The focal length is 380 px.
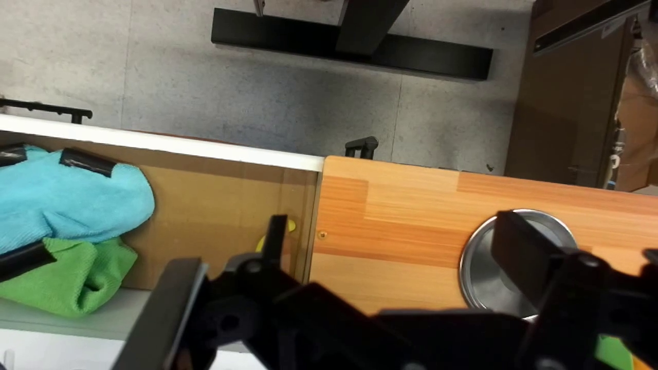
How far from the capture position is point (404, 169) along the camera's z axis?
29.3 centimetres

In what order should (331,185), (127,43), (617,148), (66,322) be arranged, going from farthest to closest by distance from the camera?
(127,43) → (617,148) → (66,322) → (331,185)

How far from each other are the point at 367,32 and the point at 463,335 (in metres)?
0.649

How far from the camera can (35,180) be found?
0.347 metres

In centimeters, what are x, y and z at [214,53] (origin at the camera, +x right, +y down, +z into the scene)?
(-25.3, -29.3, 83.6)

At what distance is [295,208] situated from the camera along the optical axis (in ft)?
1.259

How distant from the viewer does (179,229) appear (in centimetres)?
38.0

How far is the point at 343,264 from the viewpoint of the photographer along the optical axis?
0.968 feet

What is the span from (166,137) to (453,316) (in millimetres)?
279

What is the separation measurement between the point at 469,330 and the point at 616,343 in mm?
291

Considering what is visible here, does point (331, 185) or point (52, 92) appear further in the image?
point (52, 92)

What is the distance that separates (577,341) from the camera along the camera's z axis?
0.249 feet

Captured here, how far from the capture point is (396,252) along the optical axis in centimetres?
29.6

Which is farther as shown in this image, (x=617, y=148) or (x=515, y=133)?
(x=515, y=133)

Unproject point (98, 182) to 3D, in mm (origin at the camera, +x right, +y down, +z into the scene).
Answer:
(-212, -3, 350)

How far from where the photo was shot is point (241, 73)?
0.846 meters

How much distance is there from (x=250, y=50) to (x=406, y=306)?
2.338 ft

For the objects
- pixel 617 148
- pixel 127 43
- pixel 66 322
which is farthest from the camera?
pixel 127 43

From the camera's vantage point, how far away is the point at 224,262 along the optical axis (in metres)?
0.392

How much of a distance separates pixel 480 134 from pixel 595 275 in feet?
2.803

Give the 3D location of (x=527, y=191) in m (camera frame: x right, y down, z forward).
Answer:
(0.157, 0.005, 0.298)

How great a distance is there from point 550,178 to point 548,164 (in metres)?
0.031
